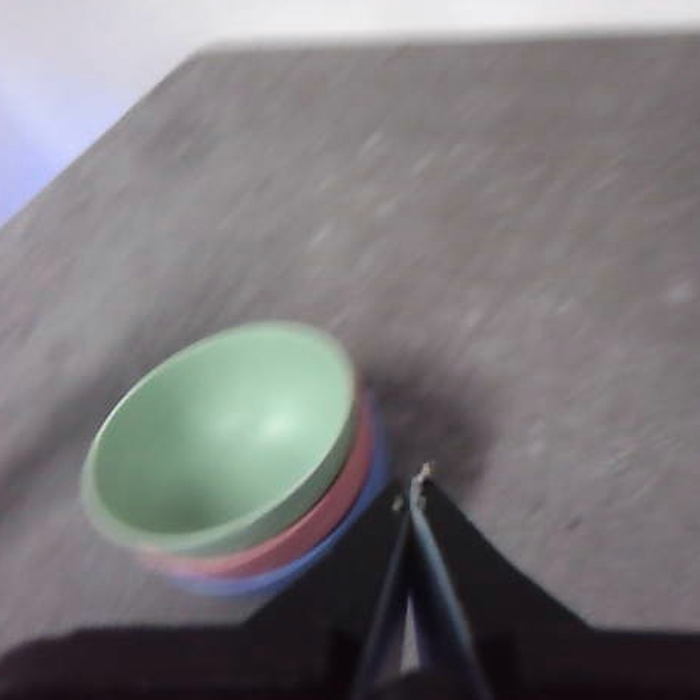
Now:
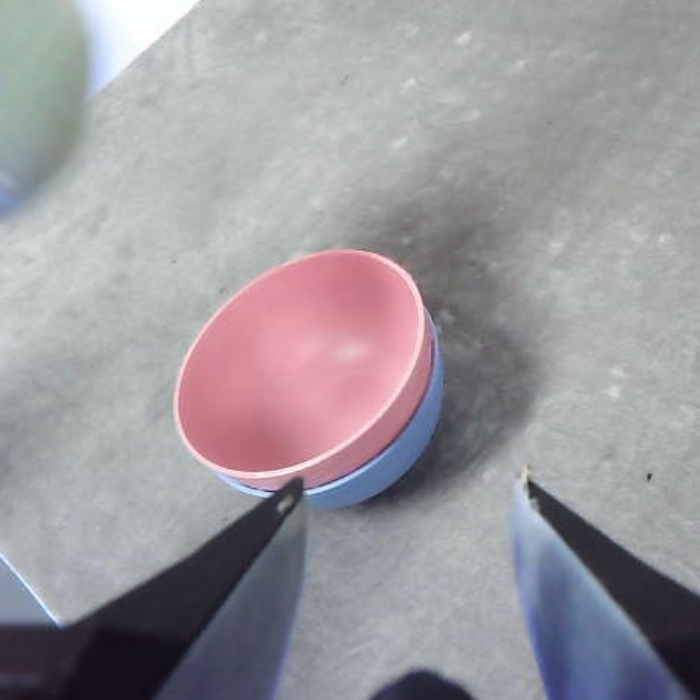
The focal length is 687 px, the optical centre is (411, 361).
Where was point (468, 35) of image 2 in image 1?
[377, 138]
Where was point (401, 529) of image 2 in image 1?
hidden
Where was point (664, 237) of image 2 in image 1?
[566, 304]
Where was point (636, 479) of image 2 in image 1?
[565, 526]
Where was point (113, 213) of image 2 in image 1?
[41, 319]
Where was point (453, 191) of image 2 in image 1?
[374, 276]
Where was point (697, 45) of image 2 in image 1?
[578, 138]
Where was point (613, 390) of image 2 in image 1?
[537, 445]
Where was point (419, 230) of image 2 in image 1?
[345, 313]
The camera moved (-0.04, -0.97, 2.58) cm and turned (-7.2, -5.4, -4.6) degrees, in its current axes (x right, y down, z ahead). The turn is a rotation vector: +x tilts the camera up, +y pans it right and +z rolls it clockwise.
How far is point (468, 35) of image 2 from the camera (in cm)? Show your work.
Match in image 1: (377, 138)
Lens distortion: small
With the camera's turn undone = (377, 138) rotated by (7.2, 5.4, 4.6) degrees = (464, 38)
Disparity in x = 464 - 468 = -4 px, too small to triangulate
Depth by eye ≈ 64.3 cm
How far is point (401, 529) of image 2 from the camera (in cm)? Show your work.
Match in image 1: hidden, so can't triangulate
Depth by eye ≈ 39.4 cm
